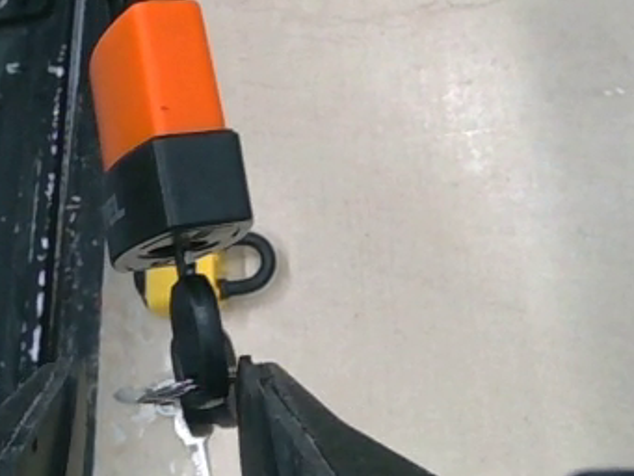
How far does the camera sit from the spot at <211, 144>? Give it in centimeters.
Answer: 13.5
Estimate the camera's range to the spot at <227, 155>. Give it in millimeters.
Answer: 136
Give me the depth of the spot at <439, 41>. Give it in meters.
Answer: 0.433
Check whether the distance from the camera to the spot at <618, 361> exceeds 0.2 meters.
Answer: Yes
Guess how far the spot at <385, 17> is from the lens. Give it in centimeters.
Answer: 44.4
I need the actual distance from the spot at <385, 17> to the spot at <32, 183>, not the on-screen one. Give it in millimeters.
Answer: 220
